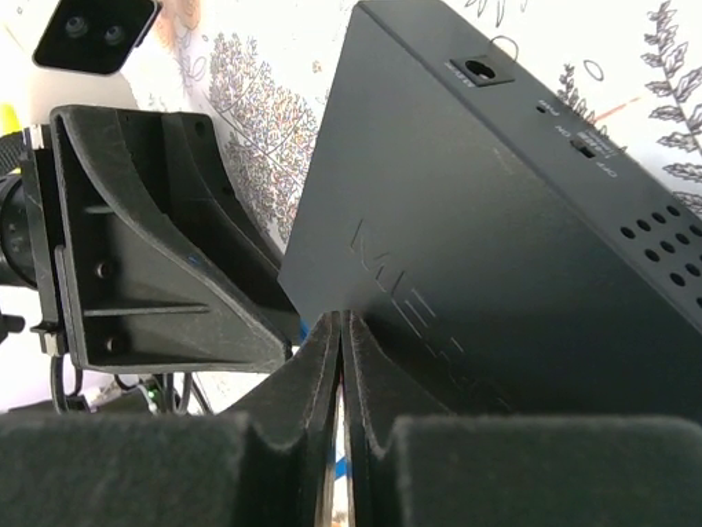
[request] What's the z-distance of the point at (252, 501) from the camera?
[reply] The point at (252, 501) sits about 3.8 centimetres away.
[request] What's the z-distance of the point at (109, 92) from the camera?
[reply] The point at (109, 92) sits about 25.1 centimetres away.
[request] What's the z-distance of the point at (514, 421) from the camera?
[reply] The point at (514, 421) sits about 3.4 centimetres away.
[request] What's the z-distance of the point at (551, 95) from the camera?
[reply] The point at (551, 95) sits about 11.0 centimetres away.
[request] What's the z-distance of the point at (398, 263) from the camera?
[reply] The point at (398, 263) sits about 12.8 centimetres away.
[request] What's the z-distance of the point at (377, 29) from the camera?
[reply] The point at (377, 29) sits about 11.1 centimetres away.
